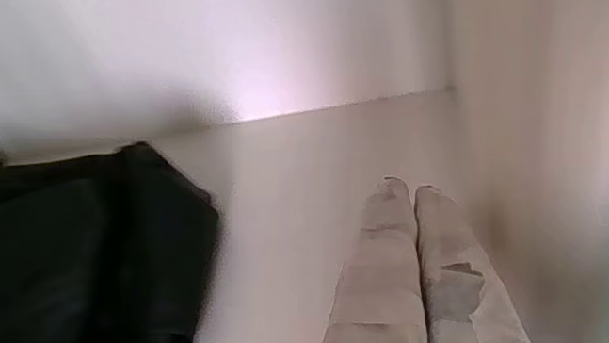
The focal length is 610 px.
Between the bag located at x=11, y=299 and the point at x=151, y=22, how much farther out is the latter?
A. 5.0 cm
B. 7.5 cm
C. 11.2 cm
D. 16.8 cm

D

If I'm looking through this camera, how far away is the point at x=248, y=88?
A. 76.8 cm
B. 147.2 cm

A

Say the depth of the point at x=96, y=276.
A. 102.6 cm
B. 53.1 cm

B

What's the camera's distance to the point at x=40, y=7?
A. 288.5 cm
B. 579.1 cm
C. 143.8 cm
D. 71.6 cm

D

What's the distance to the point at x=436, y=51 from the camera position?
A. 218.1 cm
B. 125.9 cm
C. 72.7 cm
D. 377.5 cm

C

Check: the point at x=74, y=229 nearer than 23 cm to camera?
A. Yes
B. No

B

How far away does the point at x=368, y=108 sit from the point where this was shot?
A. 78.0 cm
B. 50.8 cm

A

Tell me how far it is between the point at x=368, y=108 and the bag located at x=11, y=299.
A. 94.2 cm
B. 45.4 cm
C. 21.9 cm

B

